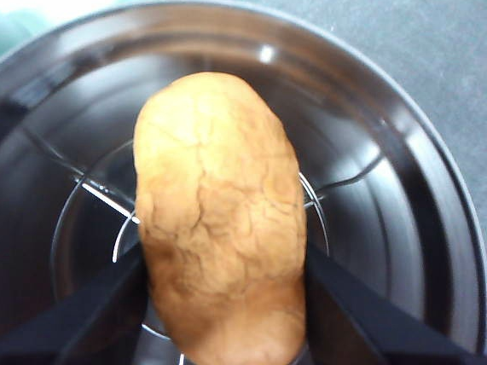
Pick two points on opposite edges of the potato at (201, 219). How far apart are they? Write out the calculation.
Physical size ≈ 4.6 cm
Endpoints: (139, 221), (306, 216)
Size in pixels = √((306 - 139)² + (221 - 216)²) = 167 px
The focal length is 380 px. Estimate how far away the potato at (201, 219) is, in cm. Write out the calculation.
Distance = focal length × physical size / size in pixels = 380 × 4.6 / 167 = 10.5 cm
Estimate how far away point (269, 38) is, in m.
0.146
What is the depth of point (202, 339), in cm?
9.7
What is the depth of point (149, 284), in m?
0.102
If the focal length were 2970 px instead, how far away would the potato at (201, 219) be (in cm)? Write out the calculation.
Distance = focal length × physical size / size in pixels = 2970 × 4.6 / 167 = 81.8 cm
